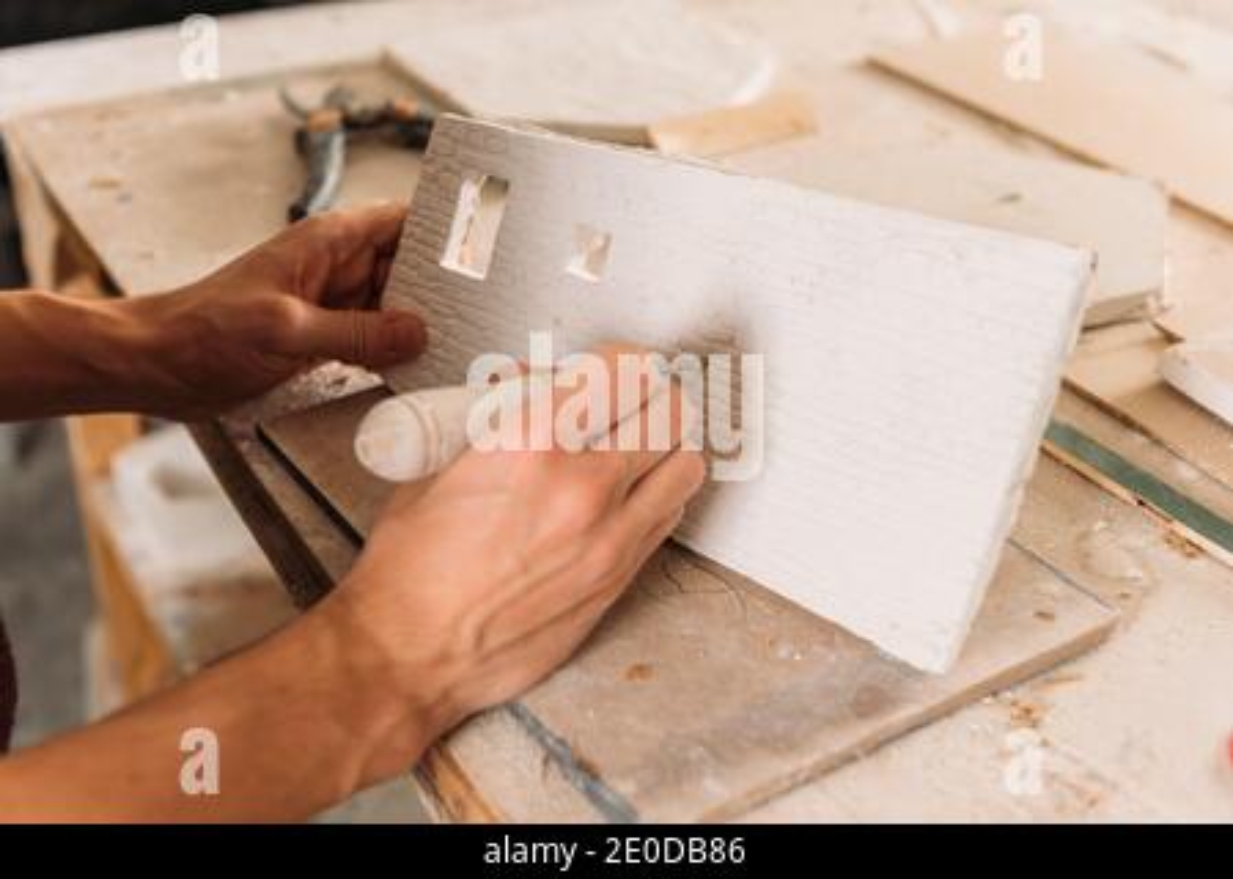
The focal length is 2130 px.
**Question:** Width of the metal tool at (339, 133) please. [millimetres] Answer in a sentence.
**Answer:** The physical width of the metal tool at (339, 133) comes out to 63 millimetres.

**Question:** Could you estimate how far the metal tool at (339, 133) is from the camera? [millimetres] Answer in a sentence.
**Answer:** From the viewpoint of this photo, the metal tool at (339, 133) is 1183 millimetres away.

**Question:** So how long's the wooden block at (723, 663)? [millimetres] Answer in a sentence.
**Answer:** The estimate for the length of the wooden block at (723, 663) is 315 millimetres.

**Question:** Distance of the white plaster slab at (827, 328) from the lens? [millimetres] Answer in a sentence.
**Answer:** The distance between the lens and the white plaster slab at (827, 328) is 785 millimetres.

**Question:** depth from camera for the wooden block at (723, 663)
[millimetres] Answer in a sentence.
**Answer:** Measured from the camera, the wooden block at (723, 663) is 783 millimetres away.

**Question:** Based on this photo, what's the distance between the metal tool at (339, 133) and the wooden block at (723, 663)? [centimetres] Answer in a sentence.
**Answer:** The distance separating the metal tool at (339, 133) and the wooden block at (723, 663) is roughly 51.1 centimetres.

